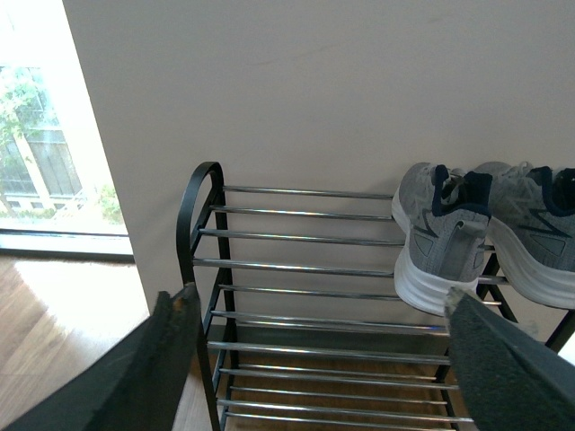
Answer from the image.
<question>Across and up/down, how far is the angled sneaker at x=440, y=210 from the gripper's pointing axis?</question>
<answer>0.127m right and 0.081m down</answer>
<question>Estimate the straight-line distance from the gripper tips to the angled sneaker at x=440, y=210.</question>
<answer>0.250m</answer>
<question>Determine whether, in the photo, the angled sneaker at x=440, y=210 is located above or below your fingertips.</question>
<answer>above</answer>
